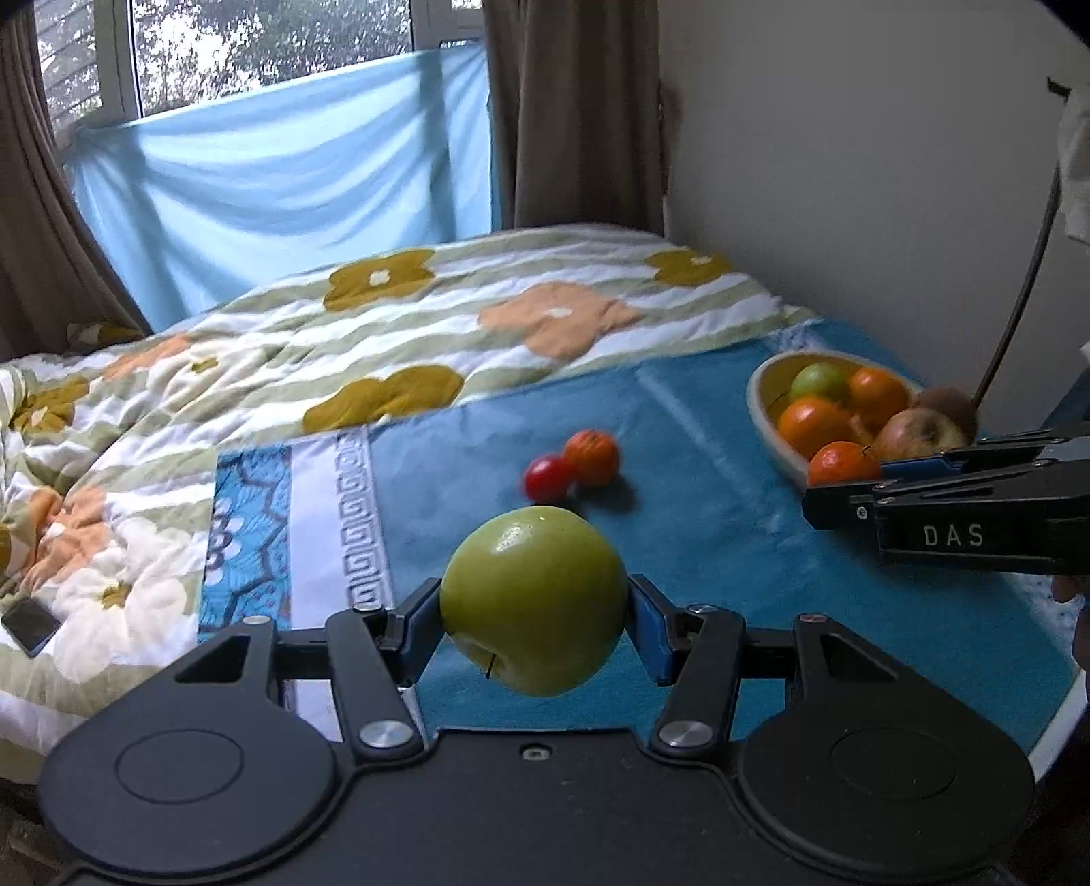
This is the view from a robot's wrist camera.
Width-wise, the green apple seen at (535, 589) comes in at 2.0 inches.
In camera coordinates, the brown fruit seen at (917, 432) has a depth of 10.5 inches.
